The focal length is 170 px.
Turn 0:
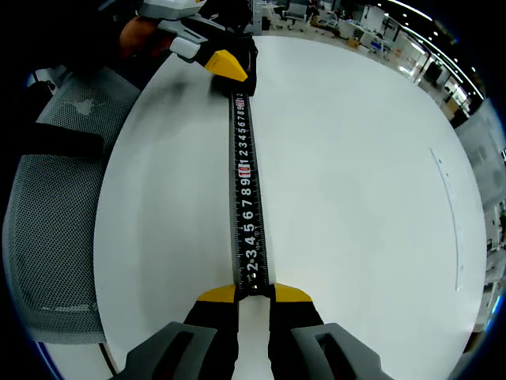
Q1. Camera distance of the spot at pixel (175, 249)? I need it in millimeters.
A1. 135 mm

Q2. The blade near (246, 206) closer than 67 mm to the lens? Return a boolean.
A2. False

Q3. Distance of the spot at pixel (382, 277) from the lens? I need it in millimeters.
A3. 126 mm

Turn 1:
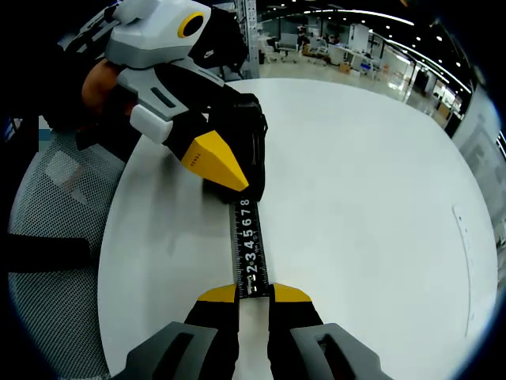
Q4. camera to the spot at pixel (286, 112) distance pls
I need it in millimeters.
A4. 251 mm

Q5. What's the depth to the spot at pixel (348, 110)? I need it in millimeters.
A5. 268 mm

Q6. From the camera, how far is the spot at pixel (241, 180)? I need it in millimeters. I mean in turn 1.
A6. 120 mm

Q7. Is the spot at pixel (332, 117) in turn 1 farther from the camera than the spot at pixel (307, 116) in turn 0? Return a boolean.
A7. True

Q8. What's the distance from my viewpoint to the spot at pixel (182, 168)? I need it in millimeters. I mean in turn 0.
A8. 160 mm

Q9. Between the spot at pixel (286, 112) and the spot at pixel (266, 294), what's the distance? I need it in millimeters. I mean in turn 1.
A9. 265 mm

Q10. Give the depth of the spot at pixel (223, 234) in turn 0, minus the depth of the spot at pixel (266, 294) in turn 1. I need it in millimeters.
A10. 35 mm

